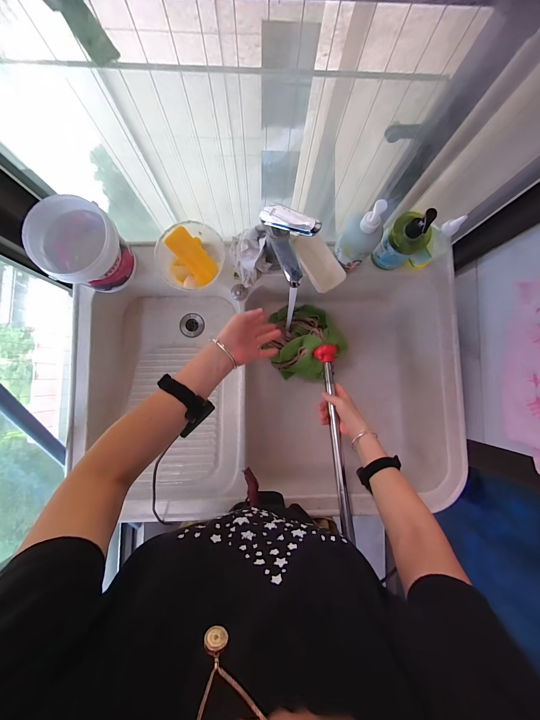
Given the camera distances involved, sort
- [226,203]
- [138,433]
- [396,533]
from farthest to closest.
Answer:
[226,203]
[396,533]
[138,433]

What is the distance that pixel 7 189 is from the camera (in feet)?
1.538

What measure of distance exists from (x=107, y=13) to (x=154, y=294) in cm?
47.7

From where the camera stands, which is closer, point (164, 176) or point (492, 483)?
point (164, 176)

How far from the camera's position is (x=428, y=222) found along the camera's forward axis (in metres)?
0.475

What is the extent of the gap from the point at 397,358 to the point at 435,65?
0.581 meters

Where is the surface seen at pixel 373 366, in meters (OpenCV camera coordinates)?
(0.315, 0.021, 0.864)

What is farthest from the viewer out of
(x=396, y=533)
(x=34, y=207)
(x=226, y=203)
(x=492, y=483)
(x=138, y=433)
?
(x=492, y=483)

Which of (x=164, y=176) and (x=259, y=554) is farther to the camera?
(x=164, y=176)

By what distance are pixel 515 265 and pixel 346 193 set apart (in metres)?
0.411

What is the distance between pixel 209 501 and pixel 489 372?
68.5 centimetres

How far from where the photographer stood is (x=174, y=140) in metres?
0.615

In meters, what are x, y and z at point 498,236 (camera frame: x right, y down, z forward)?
(0.479, -0.259, 0.594)

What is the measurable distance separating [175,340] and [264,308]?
268 mm

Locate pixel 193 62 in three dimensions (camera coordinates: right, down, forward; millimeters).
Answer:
(-126, -490, 468)

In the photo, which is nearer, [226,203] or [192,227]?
[192,227]

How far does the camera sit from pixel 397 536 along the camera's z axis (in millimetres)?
403

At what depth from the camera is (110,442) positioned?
0.331 meters

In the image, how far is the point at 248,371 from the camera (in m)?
0.757

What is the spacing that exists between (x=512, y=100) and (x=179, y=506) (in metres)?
1.062

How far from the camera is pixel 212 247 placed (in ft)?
2.083

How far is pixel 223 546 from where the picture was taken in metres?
0.269

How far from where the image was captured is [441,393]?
63.2 cm
